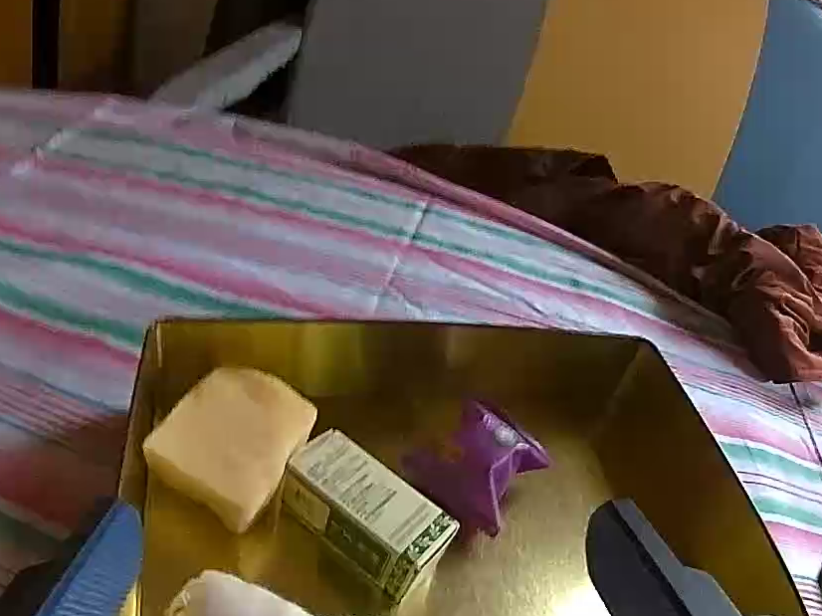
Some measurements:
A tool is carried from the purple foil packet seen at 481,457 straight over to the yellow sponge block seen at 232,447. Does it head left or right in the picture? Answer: Left
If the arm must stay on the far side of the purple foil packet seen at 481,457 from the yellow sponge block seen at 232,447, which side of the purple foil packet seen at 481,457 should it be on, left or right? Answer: Right
